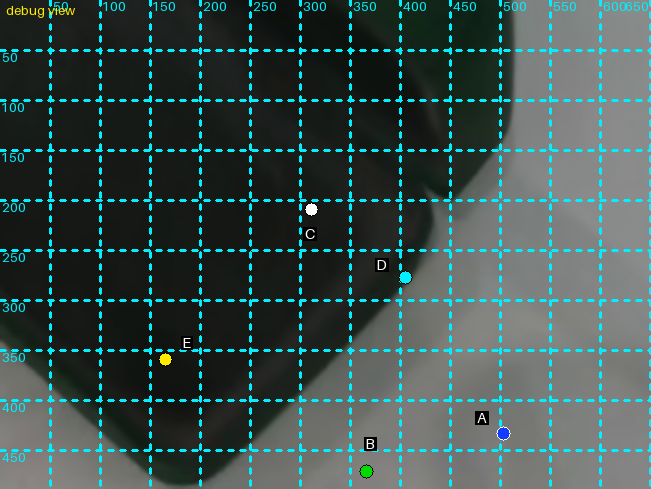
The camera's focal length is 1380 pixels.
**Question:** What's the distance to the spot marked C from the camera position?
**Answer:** Around 24.5 centimetres

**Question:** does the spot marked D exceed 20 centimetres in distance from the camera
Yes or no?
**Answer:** Yes

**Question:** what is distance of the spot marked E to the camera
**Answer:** Around 23.2 centimetres

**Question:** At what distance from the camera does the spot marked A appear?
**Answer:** Around 24.5 centimetres

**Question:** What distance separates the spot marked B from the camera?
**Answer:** Around 24.0 centimetres

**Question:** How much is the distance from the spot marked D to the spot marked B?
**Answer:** Around 3.6 centimetres

